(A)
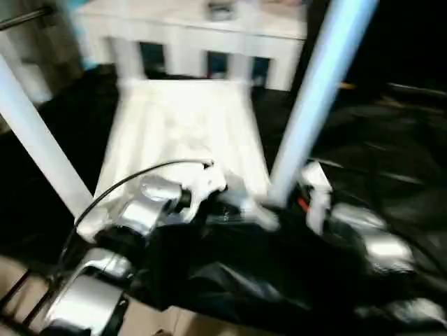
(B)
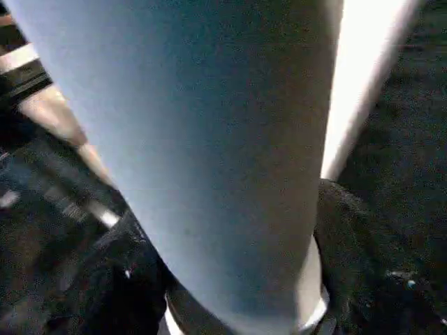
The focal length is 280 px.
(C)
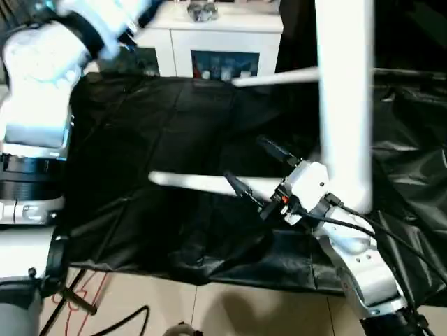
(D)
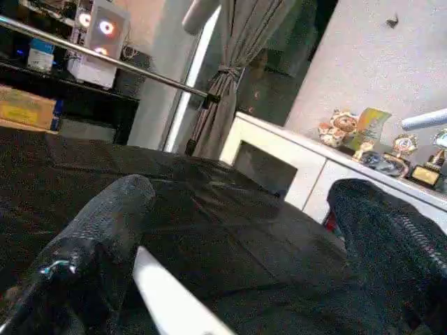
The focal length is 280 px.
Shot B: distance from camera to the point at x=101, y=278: 64 mm
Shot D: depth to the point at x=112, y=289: 66 mm
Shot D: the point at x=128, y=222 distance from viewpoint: 75 mm
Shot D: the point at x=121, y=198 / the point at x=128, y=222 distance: 8 mm
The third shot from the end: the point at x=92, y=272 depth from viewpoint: 64 mm
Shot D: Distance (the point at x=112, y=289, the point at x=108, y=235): 13 mm
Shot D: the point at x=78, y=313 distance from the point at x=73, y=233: 18 mm
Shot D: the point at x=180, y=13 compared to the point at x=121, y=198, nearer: the point at x=121, y=198
